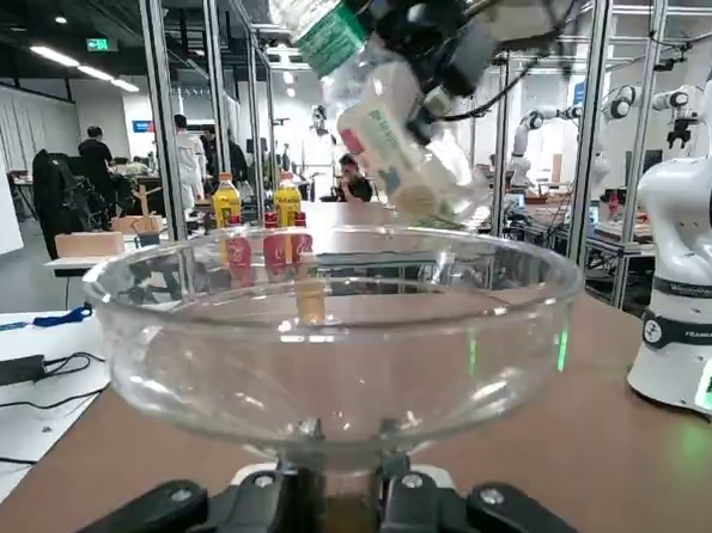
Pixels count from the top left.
Required end-effector translation to the drink seen at [387, 120]? Answer in a sentence.
The hand-frame displacement from the fingertips to the drink seen at [387, 120] is 12 mm to the right, 154 mm up and 210 mm forward.
